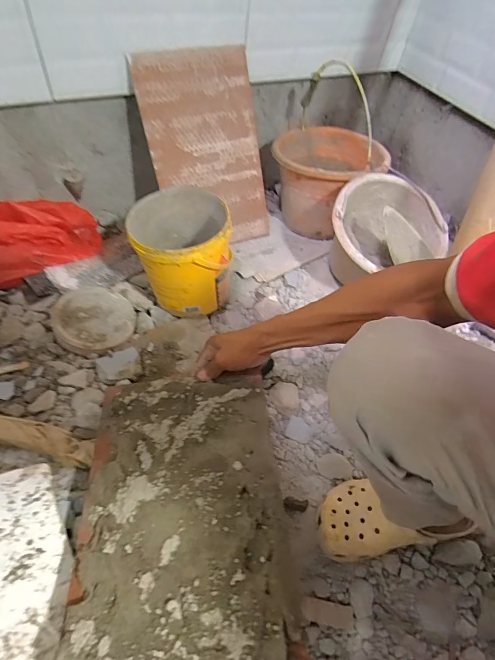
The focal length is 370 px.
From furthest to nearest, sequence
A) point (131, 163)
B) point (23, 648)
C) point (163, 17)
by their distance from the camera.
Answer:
point (131, 163) > point (163, 17) > point (23, 648)

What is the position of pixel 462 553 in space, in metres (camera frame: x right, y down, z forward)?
(0.332, 0.344, 0.575)

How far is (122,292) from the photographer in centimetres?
81.7

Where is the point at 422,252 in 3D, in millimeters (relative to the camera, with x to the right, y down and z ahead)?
(349, -155, 744)

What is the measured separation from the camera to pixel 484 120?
93.8 cm

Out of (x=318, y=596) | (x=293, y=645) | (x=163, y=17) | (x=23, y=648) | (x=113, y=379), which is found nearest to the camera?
(x=293, y=645)

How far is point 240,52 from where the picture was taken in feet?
2.691

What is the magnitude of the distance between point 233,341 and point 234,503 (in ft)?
0.713

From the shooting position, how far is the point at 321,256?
3.212 feet

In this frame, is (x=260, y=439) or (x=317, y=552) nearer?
(x=260, y=439)

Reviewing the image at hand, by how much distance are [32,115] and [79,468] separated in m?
0.685

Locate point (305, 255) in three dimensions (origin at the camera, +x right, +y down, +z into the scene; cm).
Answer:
(15.3, -19.4, 97.4)

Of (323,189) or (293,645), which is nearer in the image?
(293,645)

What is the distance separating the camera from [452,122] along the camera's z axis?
971 millimetres

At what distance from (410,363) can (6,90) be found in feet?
2.778

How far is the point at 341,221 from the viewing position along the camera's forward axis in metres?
0.756

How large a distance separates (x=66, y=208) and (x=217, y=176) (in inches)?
13.74

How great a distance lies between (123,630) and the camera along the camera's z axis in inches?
15.01

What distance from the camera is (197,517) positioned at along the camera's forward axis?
455mm

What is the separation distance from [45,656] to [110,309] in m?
0.543

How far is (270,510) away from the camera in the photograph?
457 millimetres

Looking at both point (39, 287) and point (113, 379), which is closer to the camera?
point (113, 379)

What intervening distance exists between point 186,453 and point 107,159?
732 mm
